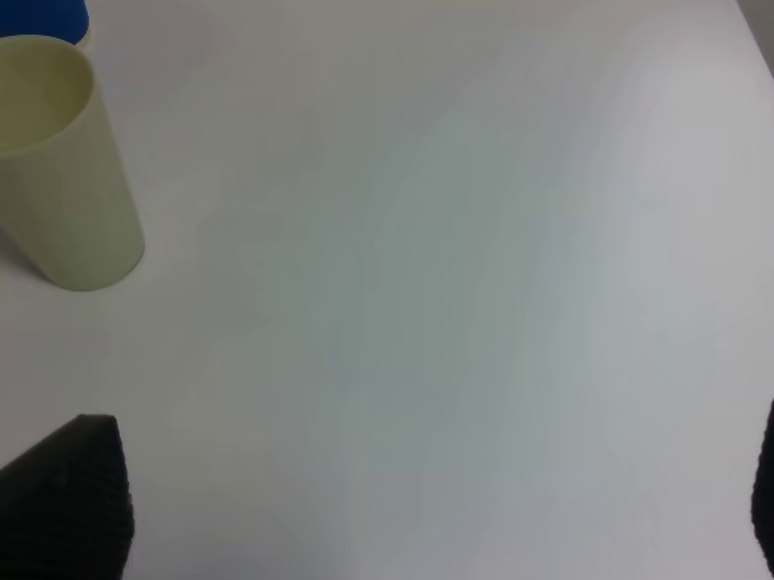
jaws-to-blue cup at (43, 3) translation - 209 millimeters to the left; 47 millimeters up; 365 millimeters forward
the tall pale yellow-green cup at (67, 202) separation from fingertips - 278 millimeters
